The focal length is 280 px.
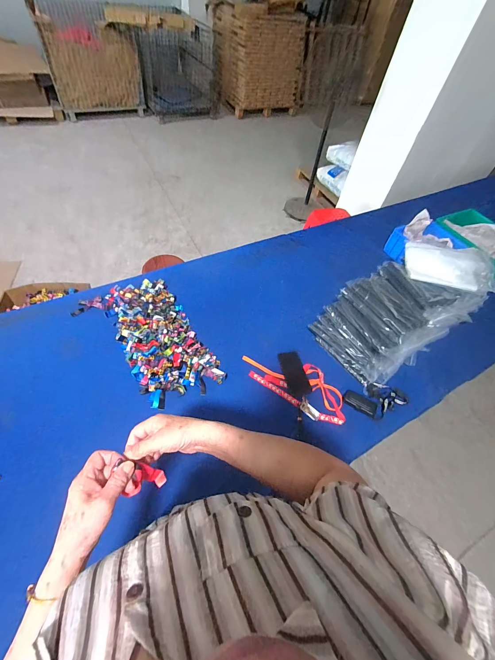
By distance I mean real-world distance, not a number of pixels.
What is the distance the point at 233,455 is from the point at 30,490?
2.112 feet

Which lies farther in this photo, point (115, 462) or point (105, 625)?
point (115, 462)

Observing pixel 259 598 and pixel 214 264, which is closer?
pixel 259 598

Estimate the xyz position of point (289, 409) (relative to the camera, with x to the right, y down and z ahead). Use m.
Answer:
(0.138, 0.263, 0.935)

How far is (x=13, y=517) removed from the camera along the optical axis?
69.7cm

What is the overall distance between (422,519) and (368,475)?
323 mm

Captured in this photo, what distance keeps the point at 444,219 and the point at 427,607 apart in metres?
1.81

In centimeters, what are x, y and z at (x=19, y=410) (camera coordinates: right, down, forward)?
(-68.1, 24.0, 84.9)

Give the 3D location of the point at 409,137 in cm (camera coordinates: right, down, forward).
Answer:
(115.0, -136.1, 201.6)

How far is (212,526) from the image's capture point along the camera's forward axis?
26.4 centimetres

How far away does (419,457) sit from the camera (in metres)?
1.65

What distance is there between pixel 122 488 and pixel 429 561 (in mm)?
378

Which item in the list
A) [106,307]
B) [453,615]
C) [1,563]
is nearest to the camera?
[453,615]

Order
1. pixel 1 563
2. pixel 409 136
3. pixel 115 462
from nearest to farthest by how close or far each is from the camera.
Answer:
pixel 115 462
pixel 1 563
pixel 409 136

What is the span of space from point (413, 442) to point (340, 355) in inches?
44.26

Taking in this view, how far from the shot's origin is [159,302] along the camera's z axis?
1092 mm

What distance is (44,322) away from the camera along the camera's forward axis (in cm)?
104.8

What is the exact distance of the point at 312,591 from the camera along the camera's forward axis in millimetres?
207

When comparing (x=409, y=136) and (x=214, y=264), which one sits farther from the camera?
(x=409, y=136)

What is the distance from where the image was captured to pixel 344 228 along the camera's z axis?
1719 millimetres

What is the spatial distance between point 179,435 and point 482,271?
1269 mm

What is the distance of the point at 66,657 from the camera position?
20.4 cm

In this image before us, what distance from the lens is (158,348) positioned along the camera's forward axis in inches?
38.87
